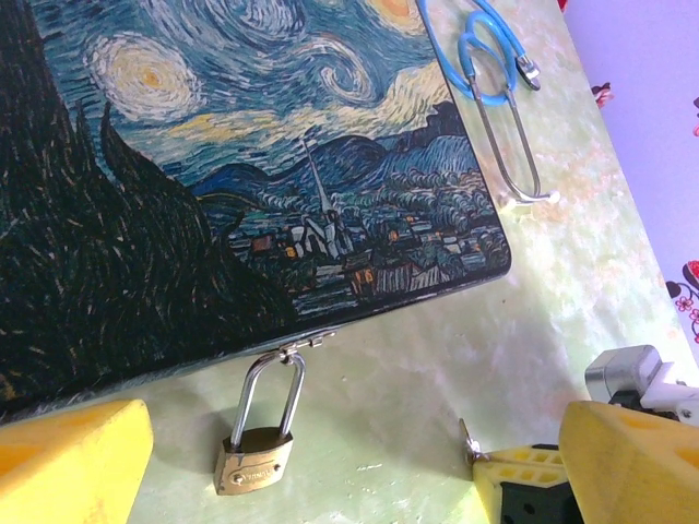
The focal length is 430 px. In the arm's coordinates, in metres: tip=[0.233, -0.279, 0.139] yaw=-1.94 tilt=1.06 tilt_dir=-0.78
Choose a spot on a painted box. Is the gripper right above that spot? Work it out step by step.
Painted box: at (218, 197)
Where the gripper would land: (192, 420)
Error right in the picture: about -0.026 m, ignoring height (the point only appears right of the landing spot because of the viewpoint)
Error up in the picture: about 0.062 m
Picture right, in the arm's axes = (cos(yaw), sin(yaw)) = (cos(-1.94), sin(-1.94)) = (-0.361, -0.933)
Picture up, in the arm's axes = (-sin(yaw), cos(yaw)) = (0.933, -0.361)
Move = error right * picture right + error up * picture up = -0.026 * (-0.361, -0.933) + 0.062 * (0.933, -0.361) = (0.067, 0.002) m
Target = tip + move = (0.233, -0.279) + (0.067, 0.002) = (0.300, -0.277) m
Length of the move = sqrt(0.067^2 + 0.002^2) = 0.067 m
Lined up (within 0.02 m)? 0.067 >= 0.02, so no
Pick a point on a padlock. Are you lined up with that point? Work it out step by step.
Padlock: at (255, 459)
Where the gripper would land: (192, 420)
Error right in the picture: about 0.022 m
Error up in the picture: about -0.014 m
Picture right, in the arm's axes = (cos(yaw), sin(yaw)) = (cos(-1.94), sin(-1.94)) = (-0.361, -0.933)
Picture up, in the arm's axes = (-sin(yaw), cos(yaw)) = (0.933, -0.361)
Move = error right * picture right + error up * picture up = 0.022 * (-0.361, -0.933) + (-0.014) * (0.933, -0.361) = (-0.021, -0.015) m
Target = tip + move = (0.233, -0.279) + (-0.021, -0.015) = (0.212, -0.294) m
Length of the move = sqrt((-0.021)^2 + (-0.015)^2) = 0.026 m
Lined up (within 0.02 m)? 0.026 >= 0.02, so no
